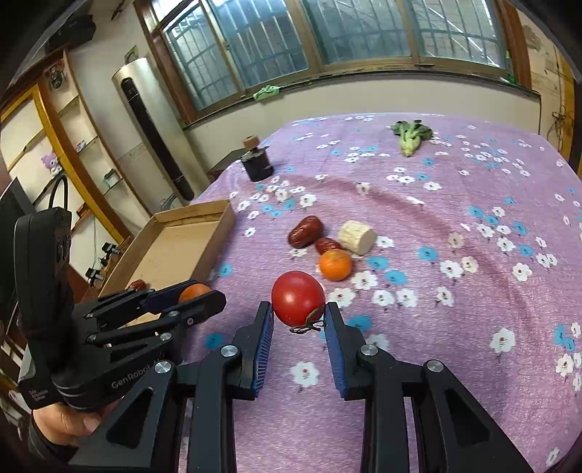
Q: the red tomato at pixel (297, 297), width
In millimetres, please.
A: 28 millimeters, roughly.
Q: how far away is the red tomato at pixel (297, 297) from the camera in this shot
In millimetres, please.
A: I'd estimate 111 millimeters.
